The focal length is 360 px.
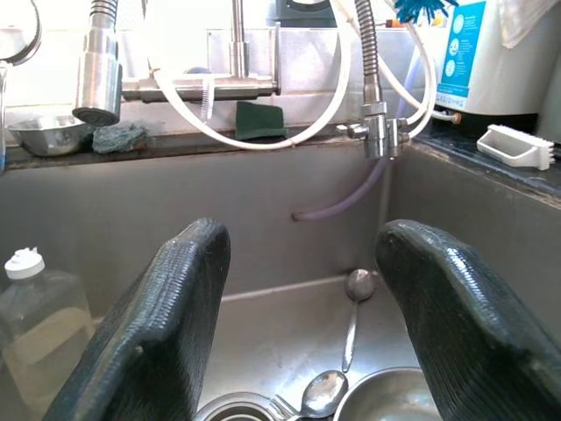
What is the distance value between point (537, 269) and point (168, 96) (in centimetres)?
38.2

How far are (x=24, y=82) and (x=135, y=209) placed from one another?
17.9cm

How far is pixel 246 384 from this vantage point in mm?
396

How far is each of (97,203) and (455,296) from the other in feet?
1.37

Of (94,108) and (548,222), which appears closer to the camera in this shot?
(94,108)

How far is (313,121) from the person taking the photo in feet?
1.61

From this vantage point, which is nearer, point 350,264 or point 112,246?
point 112,246

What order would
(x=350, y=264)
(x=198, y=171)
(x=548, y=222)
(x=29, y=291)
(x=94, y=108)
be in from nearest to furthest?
1. (x=94, y=108)
2. (x=548, y=222)
3. (x=29, y=291)
4. (x=198, y=171)
5. (x=350, y=264)

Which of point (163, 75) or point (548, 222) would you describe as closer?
point (548, 222)

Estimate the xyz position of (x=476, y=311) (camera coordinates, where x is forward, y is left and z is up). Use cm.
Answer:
(6.0, -3.3, -1.8)

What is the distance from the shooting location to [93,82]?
18.8 cm

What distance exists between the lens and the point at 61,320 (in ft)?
1.14

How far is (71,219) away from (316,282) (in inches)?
13.22

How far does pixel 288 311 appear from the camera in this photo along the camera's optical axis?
490mm

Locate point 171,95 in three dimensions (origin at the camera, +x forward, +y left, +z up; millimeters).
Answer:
(376, 117, 120)

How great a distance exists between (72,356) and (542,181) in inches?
18.72

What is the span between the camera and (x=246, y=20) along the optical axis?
413 mm

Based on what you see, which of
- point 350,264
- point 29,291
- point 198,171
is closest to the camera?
point 29,291

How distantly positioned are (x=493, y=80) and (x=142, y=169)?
0.41 m

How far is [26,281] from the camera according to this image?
12.68 inches

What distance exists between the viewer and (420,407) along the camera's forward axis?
13.51 inches

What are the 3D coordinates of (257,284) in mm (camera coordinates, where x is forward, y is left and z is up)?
(512, 34, -110)

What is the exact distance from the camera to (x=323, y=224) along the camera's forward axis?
49.6cm
